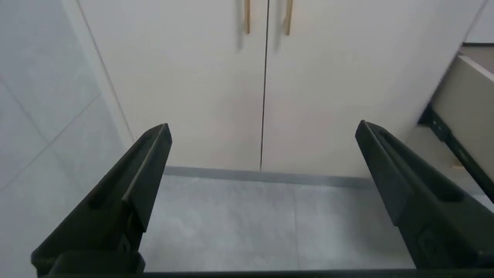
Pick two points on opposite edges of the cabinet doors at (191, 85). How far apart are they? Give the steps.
Real span ≈ 39.7 cm
Endpoints: (112, 85), (263, 85)
Span in the image = 263 - 112 = 151 px
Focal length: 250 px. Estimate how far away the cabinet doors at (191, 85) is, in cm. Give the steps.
Distance = focal length · real span / span in the image = 250 · 39.7 / 151 = 65.7 cm
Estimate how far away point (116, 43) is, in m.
0.582
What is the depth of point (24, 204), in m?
0.469
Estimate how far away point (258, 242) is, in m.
0.796
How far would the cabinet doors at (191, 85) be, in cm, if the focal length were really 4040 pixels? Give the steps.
Distance = focal length · real span / span in the image = 4040 · 39.7 / 151 = 1062.2 cm
